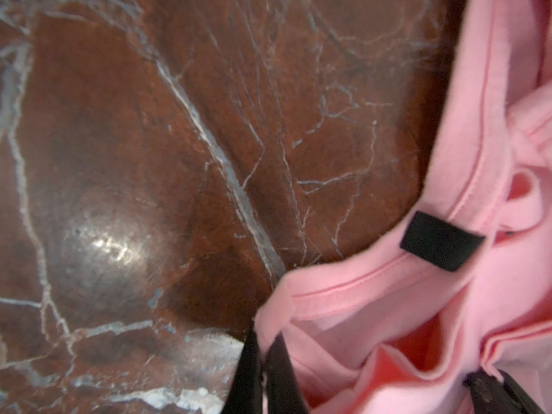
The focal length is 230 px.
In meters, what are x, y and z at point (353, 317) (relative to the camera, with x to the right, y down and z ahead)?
(0.032, 0.043, 0.100)

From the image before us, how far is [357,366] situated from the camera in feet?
0.338

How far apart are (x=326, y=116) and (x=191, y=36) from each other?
46 mm

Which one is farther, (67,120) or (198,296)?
(198,296)

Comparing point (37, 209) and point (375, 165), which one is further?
point (375, 165)

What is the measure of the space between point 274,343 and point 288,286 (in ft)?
0.062

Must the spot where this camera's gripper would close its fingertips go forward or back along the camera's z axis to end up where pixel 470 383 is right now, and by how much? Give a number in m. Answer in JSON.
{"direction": "forward", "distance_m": 0.029}

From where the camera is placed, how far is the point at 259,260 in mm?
88

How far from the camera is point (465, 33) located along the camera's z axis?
80 millimetres

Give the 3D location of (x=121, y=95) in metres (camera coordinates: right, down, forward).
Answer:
(-0.044, -0.029, 0.063)

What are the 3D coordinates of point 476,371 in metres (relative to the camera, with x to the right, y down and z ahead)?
(0.102, 0.079, 0.124)

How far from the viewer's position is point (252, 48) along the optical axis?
68 mm

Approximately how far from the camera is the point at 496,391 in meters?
0.117

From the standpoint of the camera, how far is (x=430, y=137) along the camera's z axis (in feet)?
0.299

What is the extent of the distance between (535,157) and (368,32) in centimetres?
7.8

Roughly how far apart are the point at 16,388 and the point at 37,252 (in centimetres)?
5.1

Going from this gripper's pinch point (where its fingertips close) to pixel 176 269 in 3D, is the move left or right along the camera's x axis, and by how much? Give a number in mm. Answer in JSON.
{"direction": "left", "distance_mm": 30}

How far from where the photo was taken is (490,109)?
0.084 metres

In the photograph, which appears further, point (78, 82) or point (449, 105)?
point (449, 105)

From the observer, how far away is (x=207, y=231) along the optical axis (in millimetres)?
80

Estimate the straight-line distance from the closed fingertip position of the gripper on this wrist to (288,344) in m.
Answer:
0.010

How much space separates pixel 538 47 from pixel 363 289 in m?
0.105

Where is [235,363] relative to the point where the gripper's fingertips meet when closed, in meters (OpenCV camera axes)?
(-0.012, 0.011, 0.004)

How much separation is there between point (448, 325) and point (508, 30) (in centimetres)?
10.3

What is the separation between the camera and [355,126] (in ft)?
0.271
